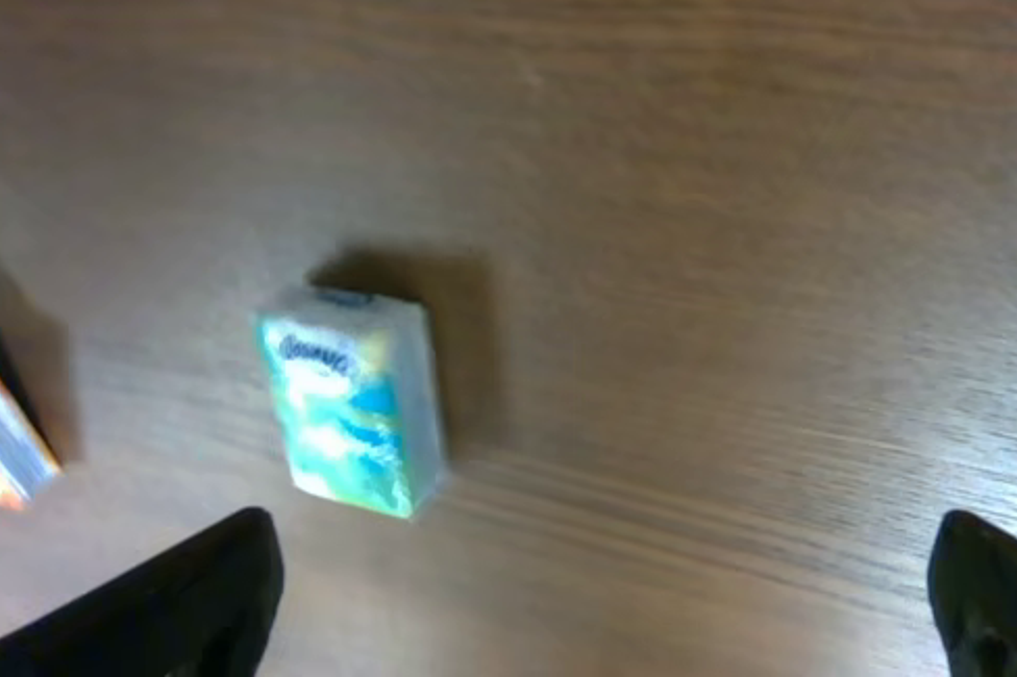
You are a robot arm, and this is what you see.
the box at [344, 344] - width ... 5.1 cm
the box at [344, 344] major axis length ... 7.6 cm
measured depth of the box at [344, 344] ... 20.8 cm
